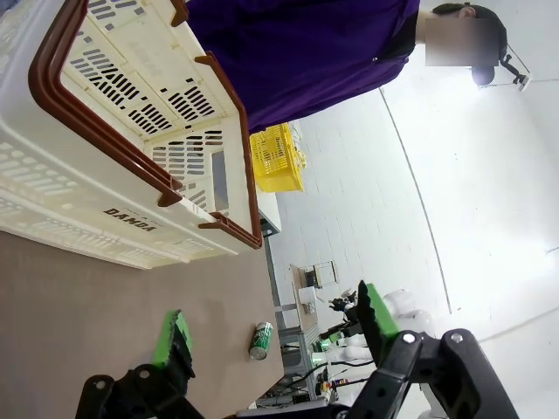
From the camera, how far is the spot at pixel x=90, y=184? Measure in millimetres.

The depth is 184 mm.

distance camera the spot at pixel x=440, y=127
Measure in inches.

The camera is 154.6 in from the spot at pixel x=440, y=127.

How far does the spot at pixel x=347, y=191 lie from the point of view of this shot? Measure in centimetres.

That's 429.9 cm.

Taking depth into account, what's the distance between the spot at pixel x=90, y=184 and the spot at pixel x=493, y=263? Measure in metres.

About 4.199 m, straight-line.

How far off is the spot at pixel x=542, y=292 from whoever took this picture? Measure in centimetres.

Somewhere near 297.0 cm.

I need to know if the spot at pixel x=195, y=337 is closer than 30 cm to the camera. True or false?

false

